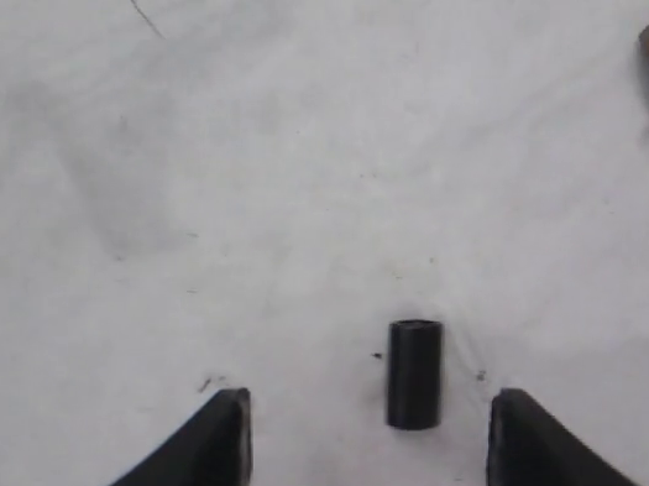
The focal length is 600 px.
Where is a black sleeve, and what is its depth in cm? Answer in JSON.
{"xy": [414, 372], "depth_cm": 19.5}
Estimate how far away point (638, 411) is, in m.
0.201
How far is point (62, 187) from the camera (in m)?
0.236
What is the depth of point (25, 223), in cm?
23.9
